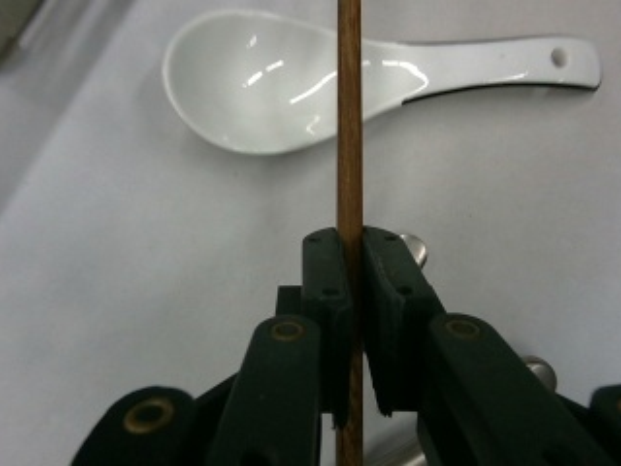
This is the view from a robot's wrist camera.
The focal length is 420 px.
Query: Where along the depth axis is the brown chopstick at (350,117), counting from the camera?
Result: around 0.088 m
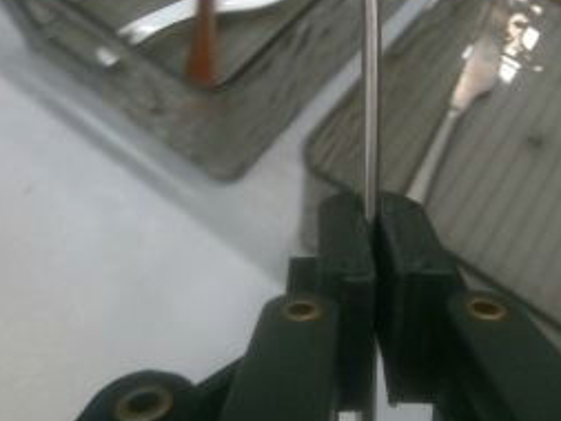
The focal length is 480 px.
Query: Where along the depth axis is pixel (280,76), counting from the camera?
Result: around 0.210 m
